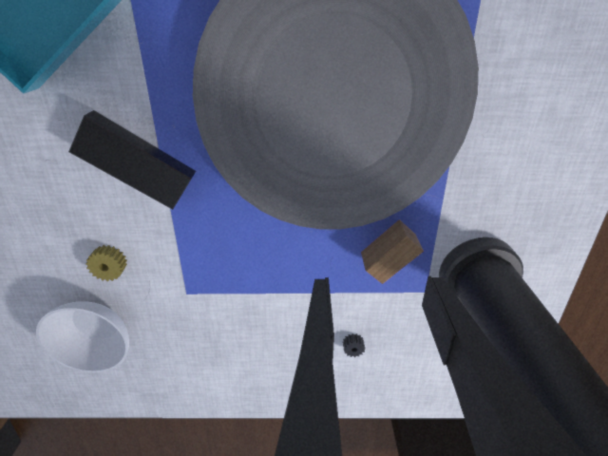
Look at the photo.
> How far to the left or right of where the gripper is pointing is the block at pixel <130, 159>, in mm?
left by 183
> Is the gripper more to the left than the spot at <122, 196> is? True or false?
False.
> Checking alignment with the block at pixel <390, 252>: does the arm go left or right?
right
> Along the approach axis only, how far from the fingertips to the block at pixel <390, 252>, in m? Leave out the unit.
0.237
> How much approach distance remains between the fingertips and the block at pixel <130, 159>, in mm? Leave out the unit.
261
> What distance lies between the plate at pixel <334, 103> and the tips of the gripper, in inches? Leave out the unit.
11.1
